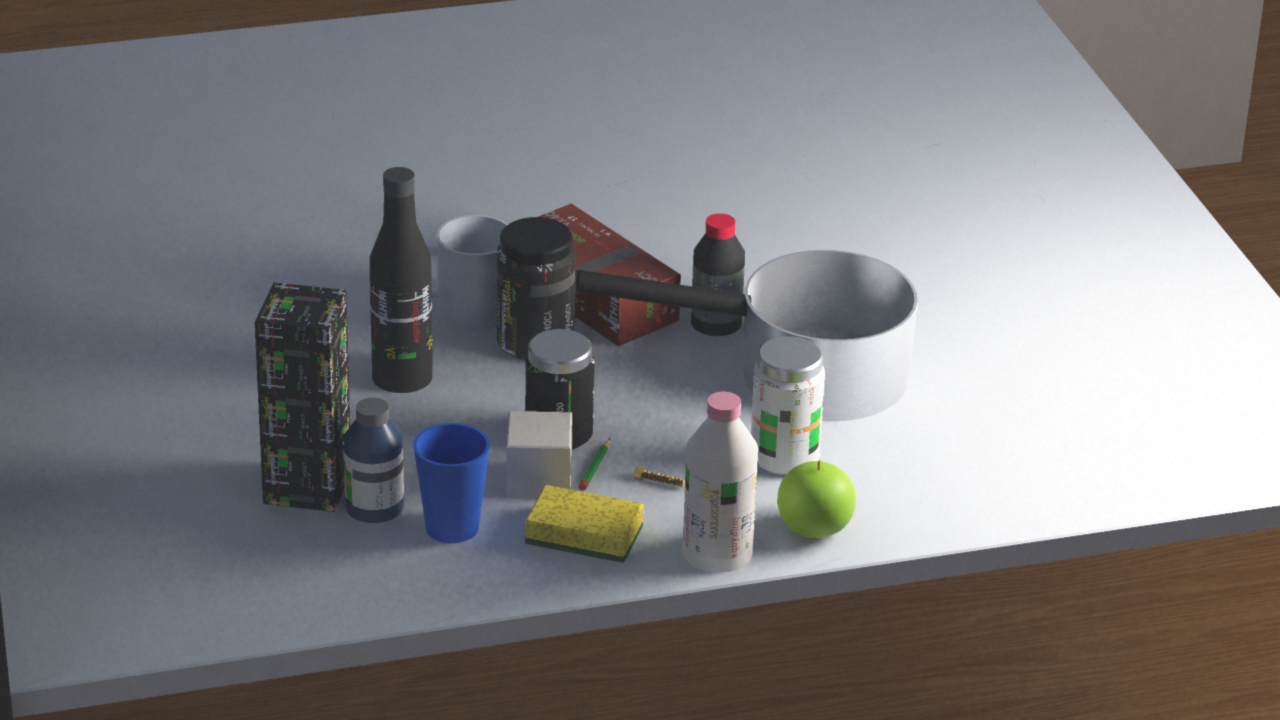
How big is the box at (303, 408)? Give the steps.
True size ~ 21.5 cm
Opposite edges: (300, 285), (306, 508)
Size in the image = sqrt((306 - 300)**2 + (508 - 285)**2) = 223 px
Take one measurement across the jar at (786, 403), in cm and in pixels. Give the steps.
True size ~ 13.3 cm
Opposite edges: (782, 474), (791, 337)
Size in the image = sqrt((791 - 782)**2 + (474 - 337)**2) = 137 px
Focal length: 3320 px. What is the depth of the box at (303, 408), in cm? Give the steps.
Distance = focal length * true size / size in the image = 3320 * 21.5 / 223 = 320.1 cm
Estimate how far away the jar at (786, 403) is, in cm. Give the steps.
Distance = focal length * true size / size in the image = 3320 * 13.3 / 137 = 322.3 cm
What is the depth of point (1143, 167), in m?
3.688
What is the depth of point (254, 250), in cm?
349.4
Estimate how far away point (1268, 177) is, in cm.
537.7
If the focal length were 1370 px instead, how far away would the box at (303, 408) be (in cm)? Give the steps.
Distance = focal length * true size / size in the image = 1370 * 21.5 / 223 = 132.1 cm
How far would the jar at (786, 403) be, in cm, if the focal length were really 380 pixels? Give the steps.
Distance = focal length * true size / size in the image = 380 * 13.3 / 137 = 36.9 cm
